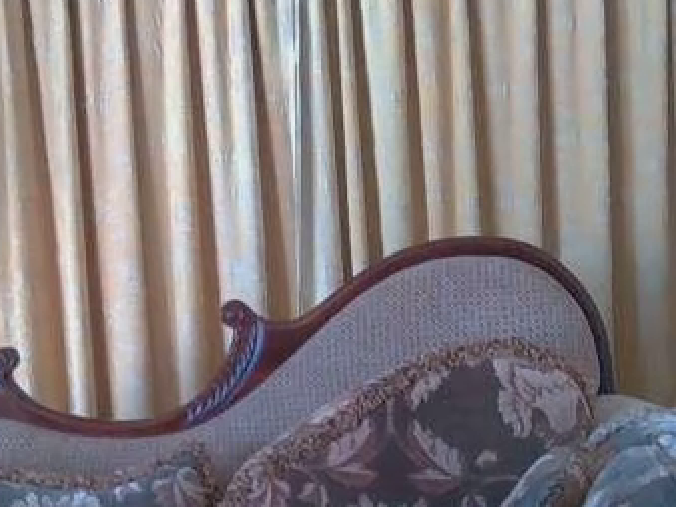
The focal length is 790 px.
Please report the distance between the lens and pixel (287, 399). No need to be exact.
172 centimetres
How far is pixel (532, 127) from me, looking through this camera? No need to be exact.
238 centimetres
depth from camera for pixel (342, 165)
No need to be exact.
234 centimetres
